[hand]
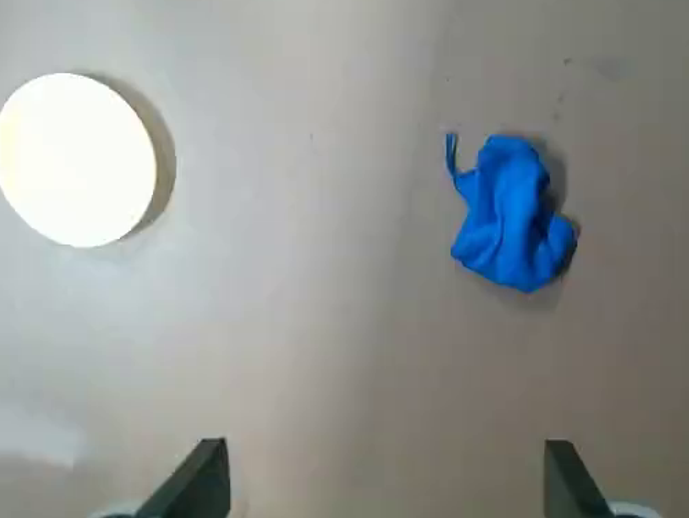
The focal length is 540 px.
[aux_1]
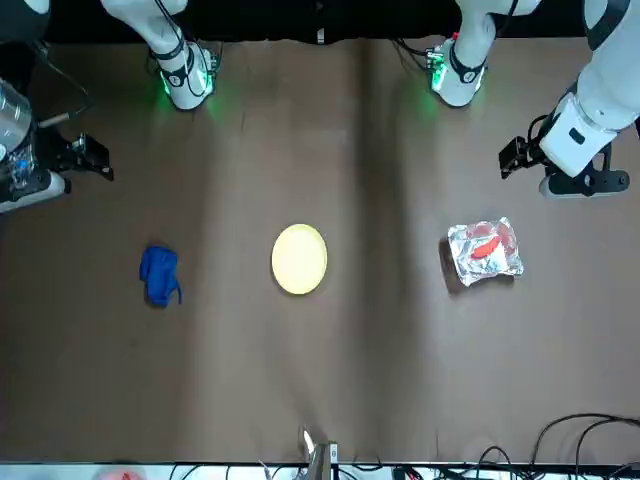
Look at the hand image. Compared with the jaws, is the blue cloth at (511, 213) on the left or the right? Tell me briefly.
right

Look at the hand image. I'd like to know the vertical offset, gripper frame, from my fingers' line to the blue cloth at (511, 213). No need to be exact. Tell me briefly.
Estimate: 54 millimeters up.

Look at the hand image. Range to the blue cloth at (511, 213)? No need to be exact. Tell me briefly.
Looks like 539 millimeters.

